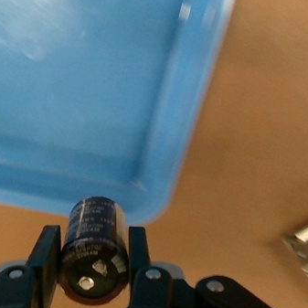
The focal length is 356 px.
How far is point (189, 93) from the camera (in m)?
0.278
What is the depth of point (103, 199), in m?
0.181
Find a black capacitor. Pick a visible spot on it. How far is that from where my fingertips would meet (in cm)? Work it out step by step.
Where the fingertips would meet: pixel (93, 259), depth: about 16.4 cm
Black capacitor: pixel (91, 248), depth: about 14.4 cm
Forward = object depth - fingertip depth = 14.4 - 16.4 = -2.0 cm
Right of the fingertips: about 0.1 cm
Down from the fingertips: about -1.2 cm
Straight-line distance = sqrt(forward^2 + right^2 + down^2) = sqrt((-2.0)^2 + 0.1^2 + (-1.2)^2) = 2.3 cm
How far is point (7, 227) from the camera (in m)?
0.347
